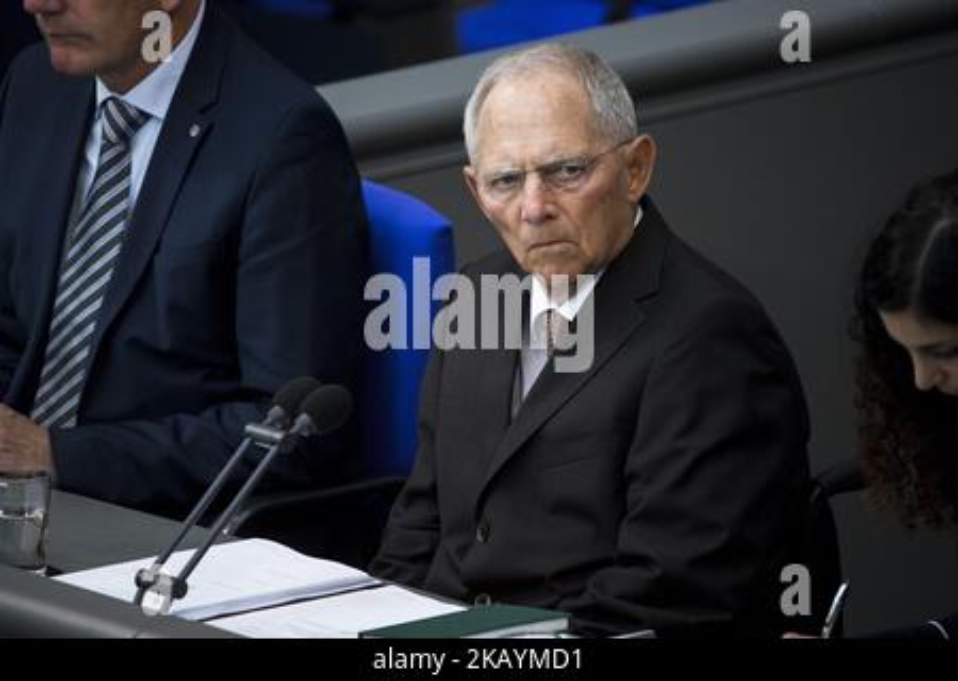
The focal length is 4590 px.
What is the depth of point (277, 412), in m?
5.309
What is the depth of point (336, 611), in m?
5.262
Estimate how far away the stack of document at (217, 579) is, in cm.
552.3
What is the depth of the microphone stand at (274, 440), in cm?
513.7
